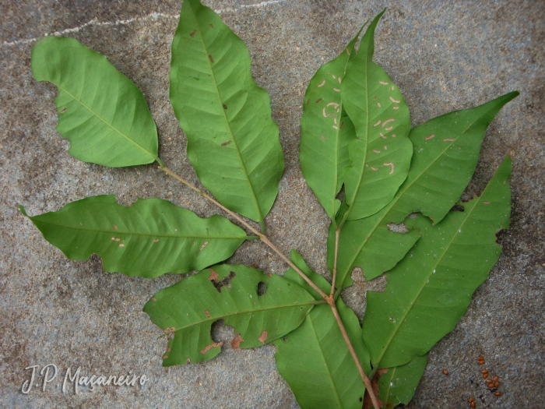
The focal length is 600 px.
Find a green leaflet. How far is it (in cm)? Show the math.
Location: (138, 235)
Endpoints: (23, 213), (240, 245)
Size in pixels = sqrt((240 - 23)^2 + (245 - 213)^2) = 219 px
True size: about 9.9 cm
Distance = focal length * true size / size in pixels = 600 * 9.9 / 219 = 27.1 cm
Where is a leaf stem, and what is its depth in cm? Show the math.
Location: (296, 269)
Endpoints: (158, 161), (377, 407)
Size in pixels = sqrt((377 - 158)^2 + (407 - 161)^2) = 329 px
True size: about 15.1 cm
Distance = focal length * true size / size in pixels = 600 * 15.1 / 329 = 27.5 cm
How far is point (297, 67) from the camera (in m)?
0.29
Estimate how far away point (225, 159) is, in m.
0.27
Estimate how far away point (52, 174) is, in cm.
29.6
